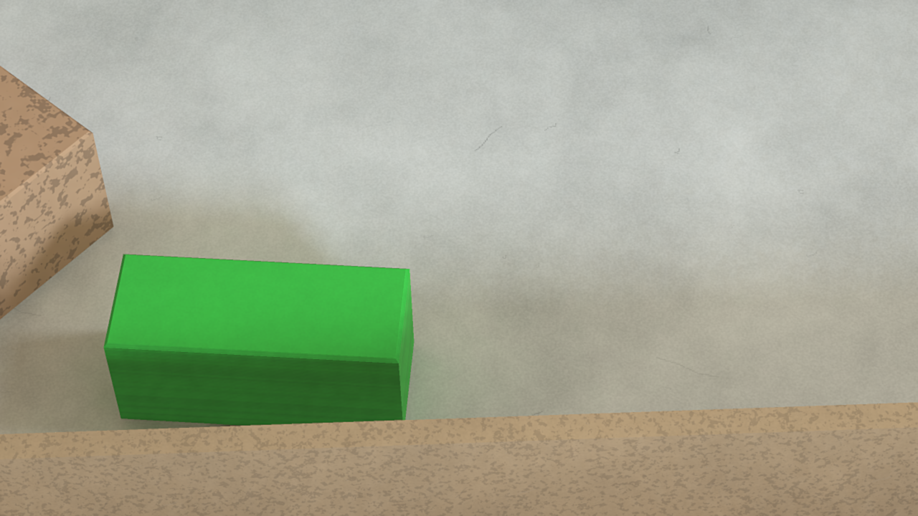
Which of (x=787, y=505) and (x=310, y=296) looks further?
(x=310, y=296)

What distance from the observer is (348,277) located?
0.668 meters

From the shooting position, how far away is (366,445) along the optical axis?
590mm

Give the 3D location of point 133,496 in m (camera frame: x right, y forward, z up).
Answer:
(-0.085, 0.605, -0.062)

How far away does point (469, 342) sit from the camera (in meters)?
0.700

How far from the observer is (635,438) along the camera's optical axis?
590mm

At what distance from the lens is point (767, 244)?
2.365 ft

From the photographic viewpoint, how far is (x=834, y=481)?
1.998 feet

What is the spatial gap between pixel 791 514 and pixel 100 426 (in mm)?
205

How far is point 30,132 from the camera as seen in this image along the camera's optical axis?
692 mm

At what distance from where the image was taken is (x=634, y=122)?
2.467ft

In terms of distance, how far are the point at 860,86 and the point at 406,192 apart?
15.4cm

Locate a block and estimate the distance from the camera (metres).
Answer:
[259, 341], 0.655 metres

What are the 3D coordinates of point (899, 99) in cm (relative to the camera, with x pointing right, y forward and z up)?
(14.3, 75.6, 5.1)

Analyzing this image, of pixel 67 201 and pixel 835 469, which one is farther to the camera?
pixel 67 201

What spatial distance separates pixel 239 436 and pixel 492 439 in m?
0.064

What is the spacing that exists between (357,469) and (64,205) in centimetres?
15.6
